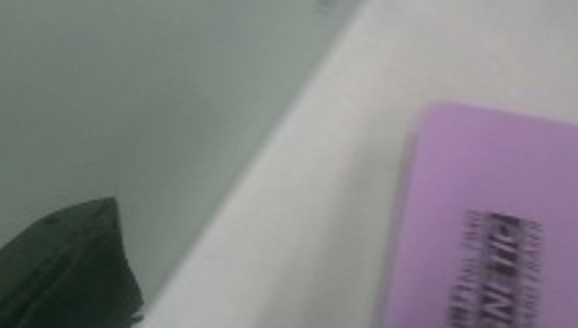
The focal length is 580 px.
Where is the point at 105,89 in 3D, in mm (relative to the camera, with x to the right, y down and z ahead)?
(-41, -16, 132)

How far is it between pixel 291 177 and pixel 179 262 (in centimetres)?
4.1

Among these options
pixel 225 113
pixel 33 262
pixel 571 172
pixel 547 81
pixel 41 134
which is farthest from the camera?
pixel 547 81

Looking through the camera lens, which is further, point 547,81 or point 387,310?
point 547,81

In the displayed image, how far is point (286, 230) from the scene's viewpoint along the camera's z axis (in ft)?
0.544

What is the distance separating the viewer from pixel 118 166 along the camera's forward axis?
13.8 cm

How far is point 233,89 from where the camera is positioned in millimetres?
165

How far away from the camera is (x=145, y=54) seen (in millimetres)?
139

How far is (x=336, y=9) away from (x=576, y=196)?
10.2 centimetres

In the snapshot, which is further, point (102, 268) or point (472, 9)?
point (472, 9)

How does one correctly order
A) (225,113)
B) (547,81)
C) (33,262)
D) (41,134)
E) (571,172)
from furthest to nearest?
1. (547,81)
2. (225,113)
3. (571,172)
4. (41,134)
5. (33,262)

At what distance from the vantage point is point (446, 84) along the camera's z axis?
0.192 metres

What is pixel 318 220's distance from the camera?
167mm

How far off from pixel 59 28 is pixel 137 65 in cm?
2.1

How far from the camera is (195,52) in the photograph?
151 mm

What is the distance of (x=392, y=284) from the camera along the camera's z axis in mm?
129

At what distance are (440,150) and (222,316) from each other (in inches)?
2.82

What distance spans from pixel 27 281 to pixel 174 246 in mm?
89

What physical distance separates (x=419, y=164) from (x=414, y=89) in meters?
0.054

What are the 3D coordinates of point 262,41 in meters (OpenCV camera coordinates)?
(-0.007, -0.036, 0.172)

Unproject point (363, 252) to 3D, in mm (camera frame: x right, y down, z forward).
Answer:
(21, 25, 162)

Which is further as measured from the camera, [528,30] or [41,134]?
[528,30]

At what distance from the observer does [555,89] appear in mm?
190
